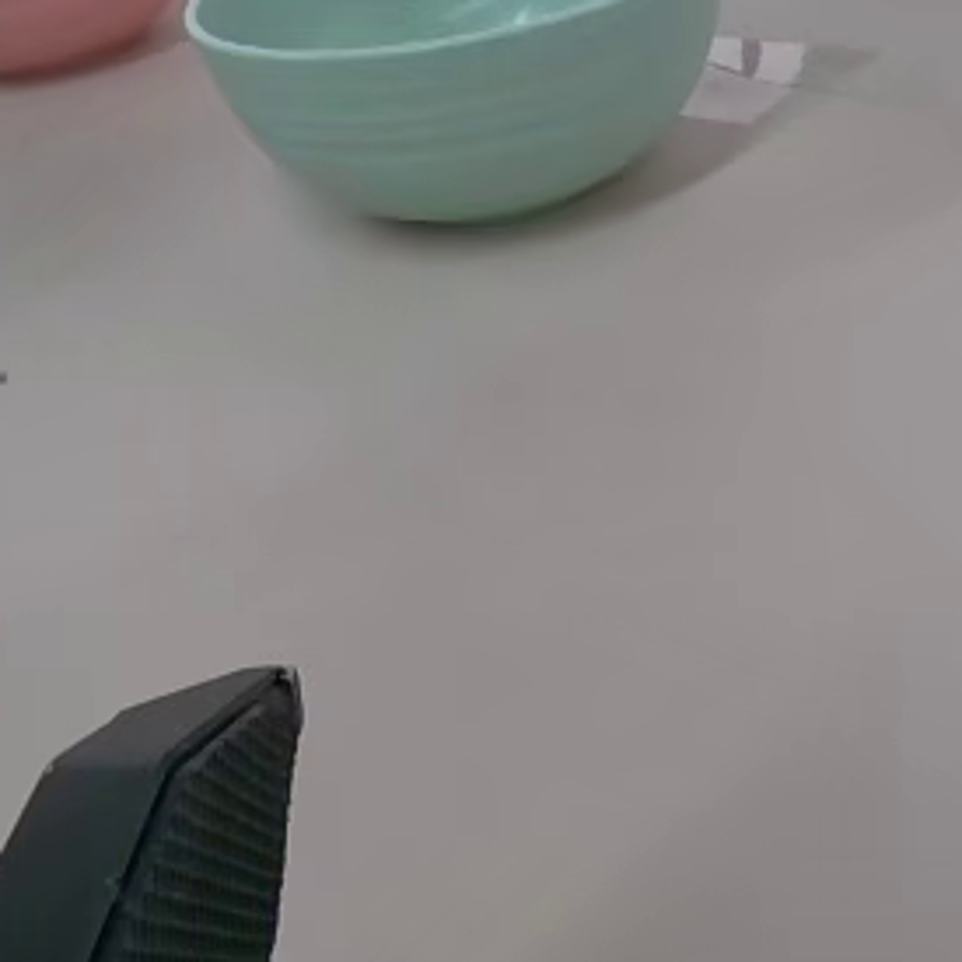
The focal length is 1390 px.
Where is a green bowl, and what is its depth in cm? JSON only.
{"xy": [463, 57], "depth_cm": 27.5}
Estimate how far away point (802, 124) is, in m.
0.345
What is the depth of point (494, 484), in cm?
24.1
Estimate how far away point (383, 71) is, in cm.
27.8
